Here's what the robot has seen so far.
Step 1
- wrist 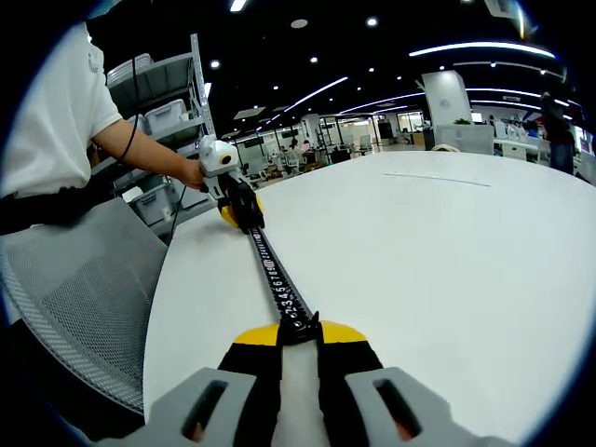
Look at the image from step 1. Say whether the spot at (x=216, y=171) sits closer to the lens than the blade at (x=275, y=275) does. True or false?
False

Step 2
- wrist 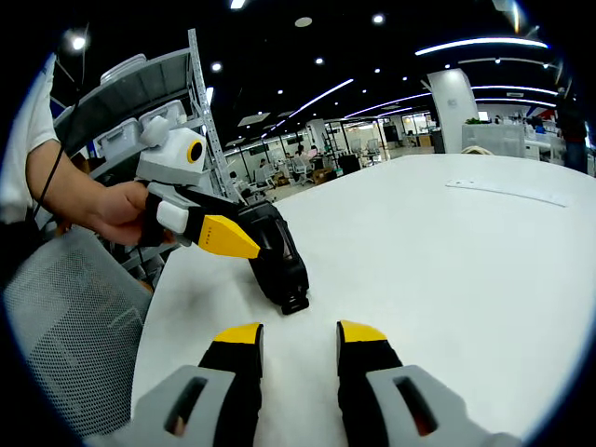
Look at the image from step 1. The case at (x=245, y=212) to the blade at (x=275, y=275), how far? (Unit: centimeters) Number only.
18.1

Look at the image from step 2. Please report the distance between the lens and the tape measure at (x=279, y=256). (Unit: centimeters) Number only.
16.7

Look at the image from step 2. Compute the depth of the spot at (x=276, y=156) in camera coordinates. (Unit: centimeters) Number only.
528.5

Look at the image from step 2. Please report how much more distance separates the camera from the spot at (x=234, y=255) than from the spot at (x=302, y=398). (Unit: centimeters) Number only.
5.8

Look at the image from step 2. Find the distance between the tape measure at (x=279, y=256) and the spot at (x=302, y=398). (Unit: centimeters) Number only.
11.4

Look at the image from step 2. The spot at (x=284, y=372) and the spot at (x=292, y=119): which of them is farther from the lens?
spot at (x=292, y=119)

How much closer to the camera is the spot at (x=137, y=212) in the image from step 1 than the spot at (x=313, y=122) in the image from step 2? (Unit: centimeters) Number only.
402.8

